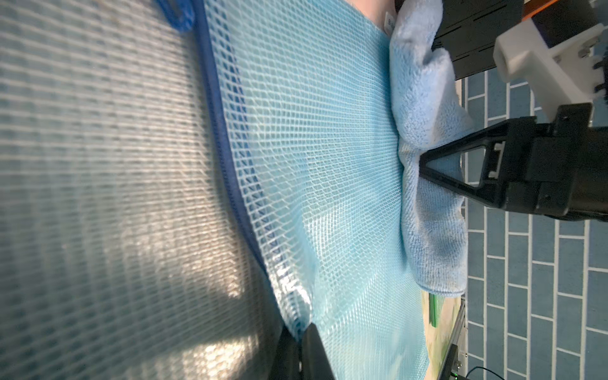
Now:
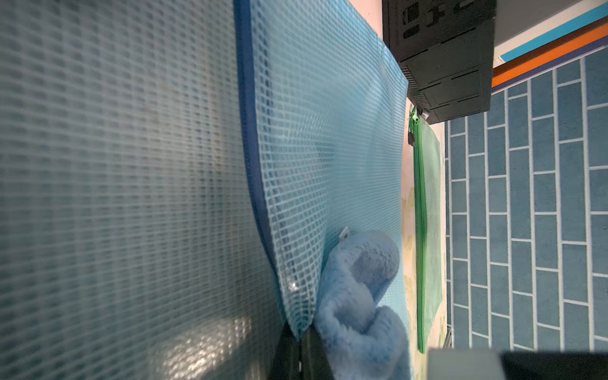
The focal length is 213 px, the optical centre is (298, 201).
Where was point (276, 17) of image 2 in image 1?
out of view
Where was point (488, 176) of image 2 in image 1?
hidden
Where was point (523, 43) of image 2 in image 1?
out of view
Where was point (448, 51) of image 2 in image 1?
out of view
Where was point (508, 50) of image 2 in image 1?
out of view
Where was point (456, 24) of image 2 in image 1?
out of view
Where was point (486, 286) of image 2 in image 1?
[503, 256]
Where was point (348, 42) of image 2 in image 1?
out of view
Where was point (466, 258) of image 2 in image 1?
[482, 229]
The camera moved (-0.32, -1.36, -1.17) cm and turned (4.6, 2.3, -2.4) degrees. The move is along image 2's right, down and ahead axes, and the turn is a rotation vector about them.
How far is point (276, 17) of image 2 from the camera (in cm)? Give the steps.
Same point in image 1: out of view, so can't triangulate
Estimated depth: about 8.0 cm
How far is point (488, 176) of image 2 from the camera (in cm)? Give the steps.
Same point in image 1: hidden, so can't triangulate
Estimated depth: about 58.1 cm
